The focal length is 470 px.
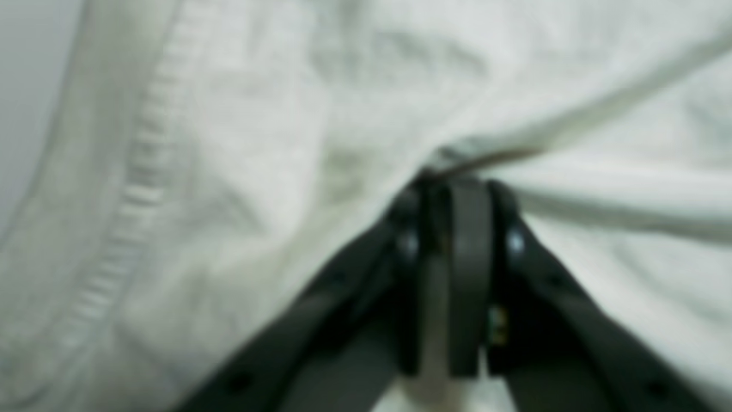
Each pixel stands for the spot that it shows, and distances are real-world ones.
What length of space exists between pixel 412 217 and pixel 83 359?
0.306ft

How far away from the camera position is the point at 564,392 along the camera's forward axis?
7.0cm

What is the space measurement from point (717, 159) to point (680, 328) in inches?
1.91

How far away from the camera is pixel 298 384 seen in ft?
0.22

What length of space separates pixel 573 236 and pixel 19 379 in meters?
0.15

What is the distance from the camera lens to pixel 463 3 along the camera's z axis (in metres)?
0.12

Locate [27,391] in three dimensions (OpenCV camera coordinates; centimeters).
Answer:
(-8.6, 4.8, 13.3)

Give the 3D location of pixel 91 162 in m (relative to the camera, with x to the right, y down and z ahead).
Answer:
(-0.068, -0.010, 0.133)

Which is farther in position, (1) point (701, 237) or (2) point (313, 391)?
(1) point (701, 237)

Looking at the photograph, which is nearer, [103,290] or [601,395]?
[601,395]

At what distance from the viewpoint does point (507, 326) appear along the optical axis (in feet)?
0.30

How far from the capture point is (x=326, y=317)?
7.8 cm

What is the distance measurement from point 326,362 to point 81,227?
8.9cm

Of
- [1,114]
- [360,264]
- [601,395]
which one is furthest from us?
[1,114]

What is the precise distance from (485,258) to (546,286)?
0.02m

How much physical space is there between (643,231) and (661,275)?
14mm

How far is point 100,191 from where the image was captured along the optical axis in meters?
0.13

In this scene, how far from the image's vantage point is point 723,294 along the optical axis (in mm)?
117

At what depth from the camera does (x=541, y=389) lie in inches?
3.10

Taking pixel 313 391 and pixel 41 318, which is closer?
pixel 313 391

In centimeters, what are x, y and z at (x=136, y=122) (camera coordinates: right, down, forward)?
(-5.6, -2.1, 13.1)

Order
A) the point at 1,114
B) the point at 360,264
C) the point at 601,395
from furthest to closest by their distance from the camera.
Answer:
the point at 1,114
the point at 360,264
the point at 601,395

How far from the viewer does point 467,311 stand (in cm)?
9.4
